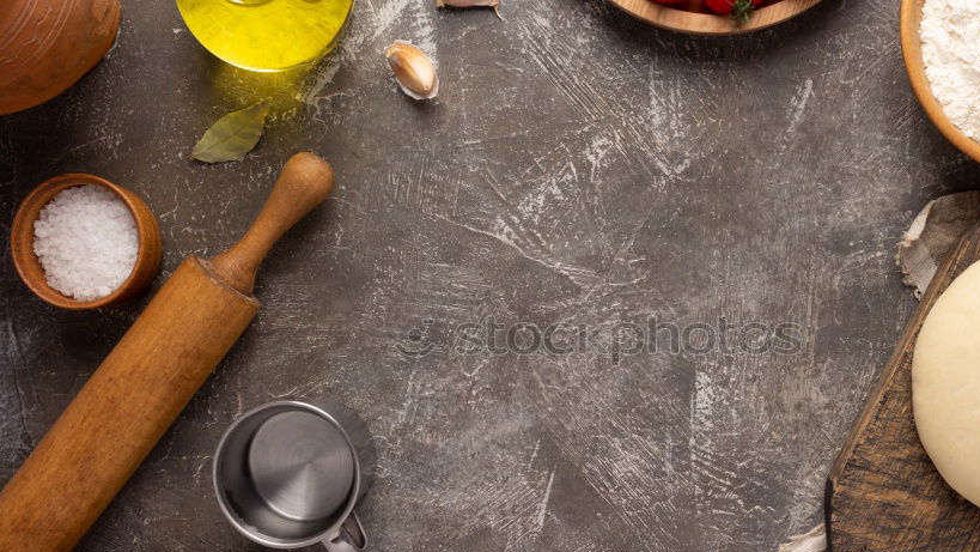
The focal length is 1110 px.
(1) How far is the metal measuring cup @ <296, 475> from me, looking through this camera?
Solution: 24.5 in
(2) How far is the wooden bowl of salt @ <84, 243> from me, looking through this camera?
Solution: 24.5 in
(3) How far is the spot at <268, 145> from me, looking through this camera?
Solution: 25.6 in
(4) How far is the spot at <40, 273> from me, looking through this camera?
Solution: 24.4 in
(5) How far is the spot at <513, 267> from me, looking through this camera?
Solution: 25.8 in
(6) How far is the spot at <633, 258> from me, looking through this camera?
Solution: 25.9 in
